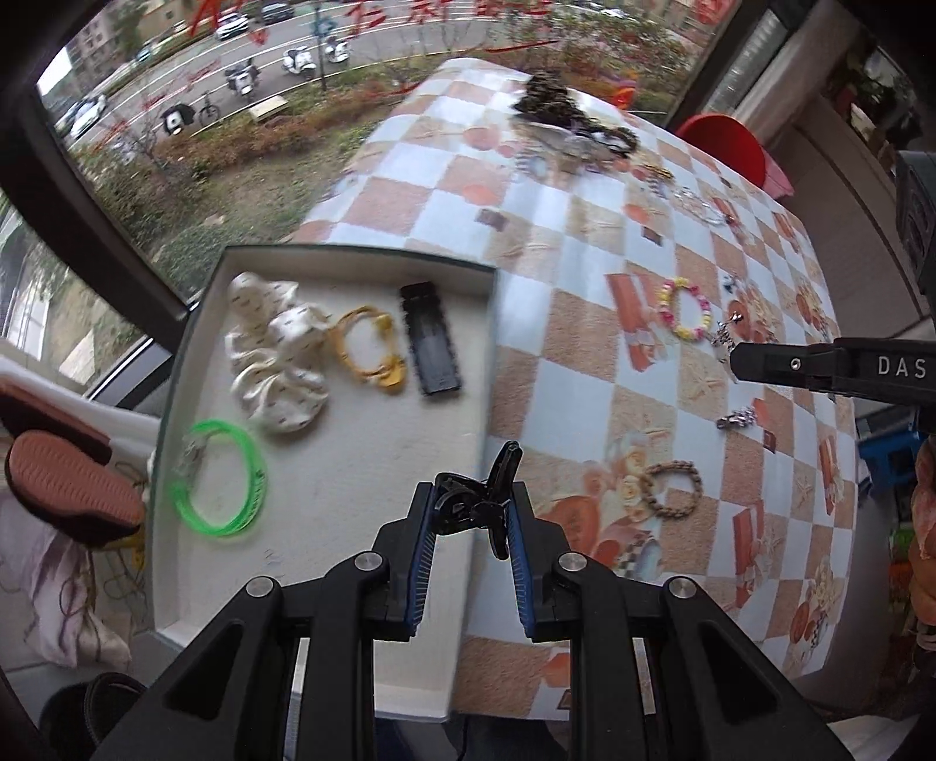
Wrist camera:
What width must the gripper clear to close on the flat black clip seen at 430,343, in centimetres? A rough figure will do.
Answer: 3 centimetres
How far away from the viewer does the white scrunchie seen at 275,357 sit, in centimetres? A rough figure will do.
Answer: 20 centimetres
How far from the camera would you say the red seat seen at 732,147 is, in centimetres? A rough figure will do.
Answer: 66 centimetres
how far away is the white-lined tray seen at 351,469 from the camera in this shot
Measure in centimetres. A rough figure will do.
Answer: 21 centimetres
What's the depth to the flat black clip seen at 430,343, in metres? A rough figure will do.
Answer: 0.24 metres
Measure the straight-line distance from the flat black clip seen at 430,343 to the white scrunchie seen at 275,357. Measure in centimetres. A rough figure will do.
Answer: 10 centimetres
